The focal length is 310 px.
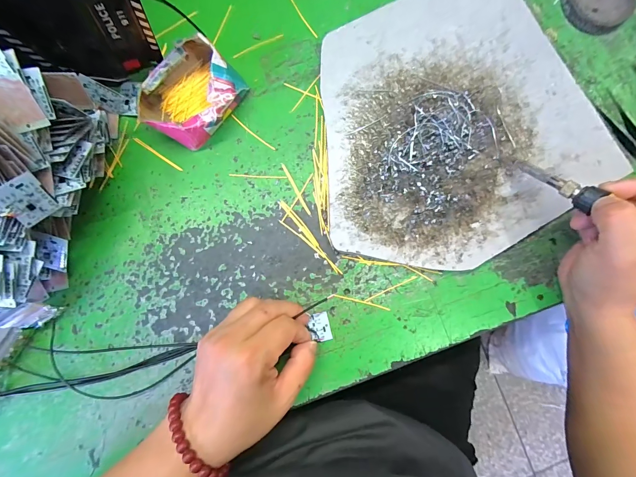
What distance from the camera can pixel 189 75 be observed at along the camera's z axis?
291mm

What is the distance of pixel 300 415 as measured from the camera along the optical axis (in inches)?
11.99

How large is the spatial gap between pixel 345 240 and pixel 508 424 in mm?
1029

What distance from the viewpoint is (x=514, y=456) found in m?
0.925

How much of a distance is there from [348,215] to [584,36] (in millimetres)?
308

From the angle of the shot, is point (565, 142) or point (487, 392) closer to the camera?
point (565, 142)

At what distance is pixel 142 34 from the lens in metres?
0.246

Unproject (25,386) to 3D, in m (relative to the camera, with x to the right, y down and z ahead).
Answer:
(-0.250, 0.126, 0.265)

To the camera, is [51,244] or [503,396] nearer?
[51,244]

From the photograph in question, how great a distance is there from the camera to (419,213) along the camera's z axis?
0.279 meters

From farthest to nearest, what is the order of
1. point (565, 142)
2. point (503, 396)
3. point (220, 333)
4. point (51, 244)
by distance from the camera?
point (503, 396) > point (565, 142) > point (51, 244) > point (220, 333)

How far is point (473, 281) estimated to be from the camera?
286mm

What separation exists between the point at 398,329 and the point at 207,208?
206 millimetres

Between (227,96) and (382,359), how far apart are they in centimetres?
26.8

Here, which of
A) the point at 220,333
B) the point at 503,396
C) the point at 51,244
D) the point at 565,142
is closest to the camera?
the point at 220,333

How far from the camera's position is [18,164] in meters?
0.210

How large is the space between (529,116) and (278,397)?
1.088 ft

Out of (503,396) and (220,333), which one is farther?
(503,396)

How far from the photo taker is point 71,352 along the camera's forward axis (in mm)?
263

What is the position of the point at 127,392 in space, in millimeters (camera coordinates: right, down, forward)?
(-160, 130, 262)

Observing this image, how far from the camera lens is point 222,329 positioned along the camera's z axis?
0.227 metres

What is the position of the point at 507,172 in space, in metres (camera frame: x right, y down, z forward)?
(0.175, -0.061, 0.287)

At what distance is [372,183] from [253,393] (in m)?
0.194
